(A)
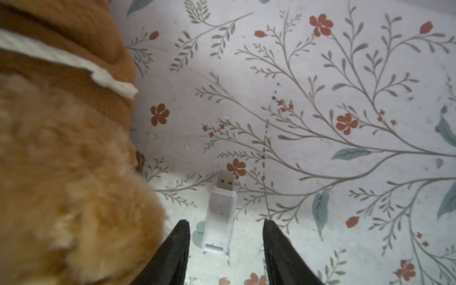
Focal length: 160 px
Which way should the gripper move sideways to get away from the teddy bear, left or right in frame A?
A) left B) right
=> B
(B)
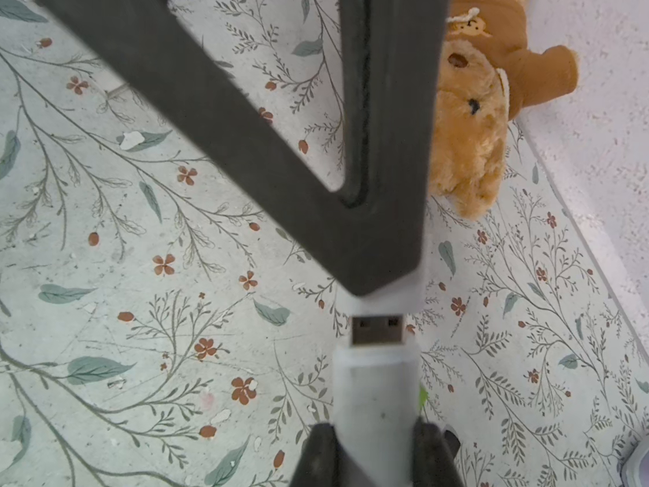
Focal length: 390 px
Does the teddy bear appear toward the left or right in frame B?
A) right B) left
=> A
